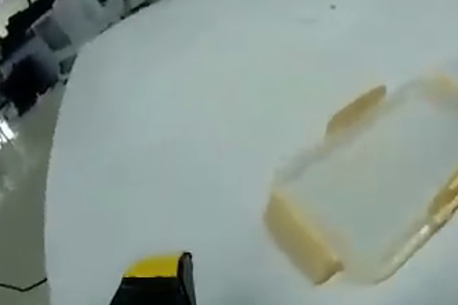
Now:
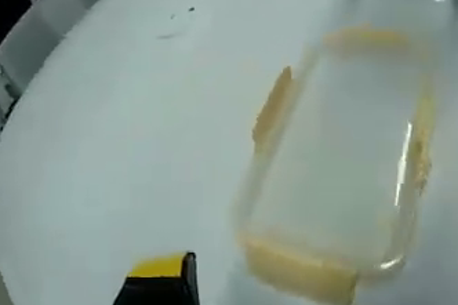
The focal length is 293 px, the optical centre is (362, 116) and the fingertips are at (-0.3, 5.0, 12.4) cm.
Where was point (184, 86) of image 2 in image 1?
[297, 64]
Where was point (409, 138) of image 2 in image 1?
[446, 184]
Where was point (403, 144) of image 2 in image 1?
[440, 186]
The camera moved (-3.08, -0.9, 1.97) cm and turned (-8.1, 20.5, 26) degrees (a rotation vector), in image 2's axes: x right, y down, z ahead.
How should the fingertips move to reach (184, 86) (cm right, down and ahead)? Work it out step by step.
In image 1: (297, 64)
Lens distortion: too large to triangulate
Depth by eye ≈ 24.1 cm
Right of the camera ≈ -17.0 cm
Down from the camera ≈ -2.9 cm
From the fingertips = (right, down, depth) − fingertips = (-17.0, -2.9, 24.1) − (-0.3, 5.0, 12.4) = (-16.7, -7.9, 11.7) cm
Would closing now pinch that exact spot? no
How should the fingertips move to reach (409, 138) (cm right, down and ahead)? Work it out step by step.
In image 1: (446, 184)
Lens distortion: too large to triangulate
Depth by eye ≈ 18.8 cm
Right of the camera = (x − centre x) × depth / focal length = (409 − 362) × 18.8 / 293 = 3.0 cm
Down from the camera = (y − centre y) × depth / focal length = (138 − 116) × 18.8 / 293 = 1.4 cm
From the fingertips = (right, down, depth) − fingertips = (3.0, 1.4, 18.8) − (-0.3, 5.0, 12.4) = (3.3, -3.6, 6.4) cm
Would closing now pinch that exact spot? no
